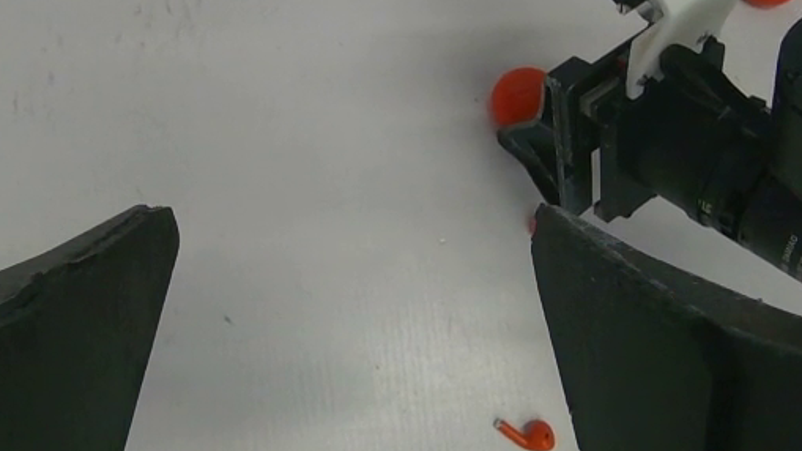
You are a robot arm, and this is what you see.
measured fingertip distance to the red disc located at [517, 93]: 27.1 centimetres.
